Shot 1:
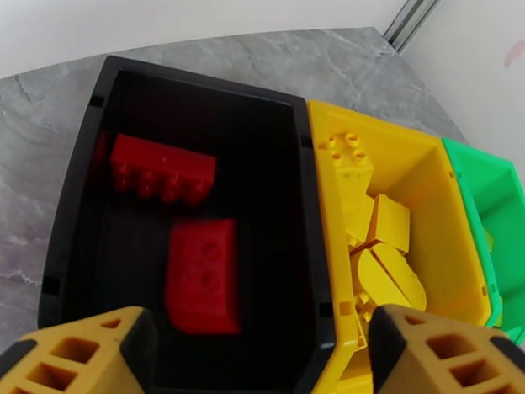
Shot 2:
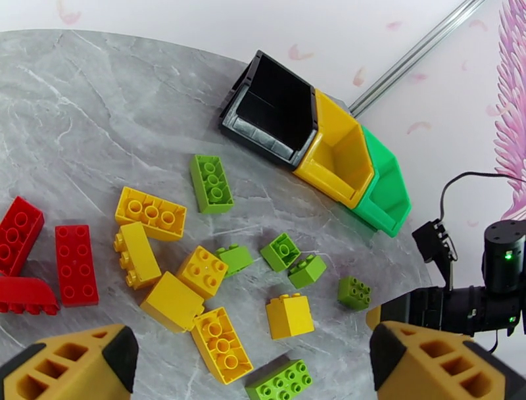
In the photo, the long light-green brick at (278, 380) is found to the right of the gripper.
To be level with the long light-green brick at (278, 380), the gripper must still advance 2.3 inches.
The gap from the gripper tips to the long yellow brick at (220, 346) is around 5.8 inches.
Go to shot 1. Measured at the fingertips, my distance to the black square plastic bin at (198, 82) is 5.3 inches.
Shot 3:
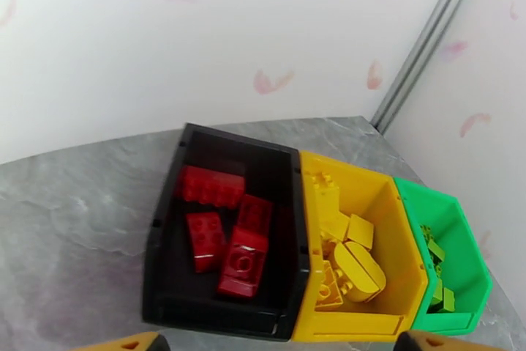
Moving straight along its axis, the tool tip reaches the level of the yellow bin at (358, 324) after 4.3 inches.
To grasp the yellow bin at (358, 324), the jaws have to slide right.
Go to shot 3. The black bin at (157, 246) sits 5.4 inches from the gripper's fingertips.
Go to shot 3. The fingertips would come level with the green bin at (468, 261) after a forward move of 7.7 inches.
